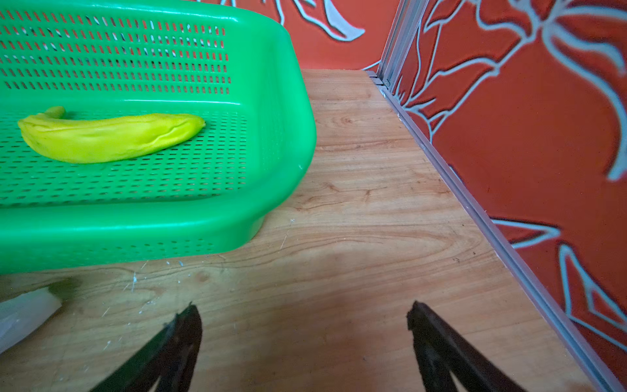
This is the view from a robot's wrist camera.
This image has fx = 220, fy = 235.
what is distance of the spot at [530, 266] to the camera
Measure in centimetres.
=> Approx. 23.7 centimetres.
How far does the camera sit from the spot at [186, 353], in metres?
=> Approx. 0.085 metres.
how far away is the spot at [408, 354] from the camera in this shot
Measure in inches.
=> Approx. 5.9 inches.
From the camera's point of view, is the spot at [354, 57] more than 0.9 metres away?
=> No.
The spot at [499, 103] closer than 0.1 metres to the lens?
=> No.
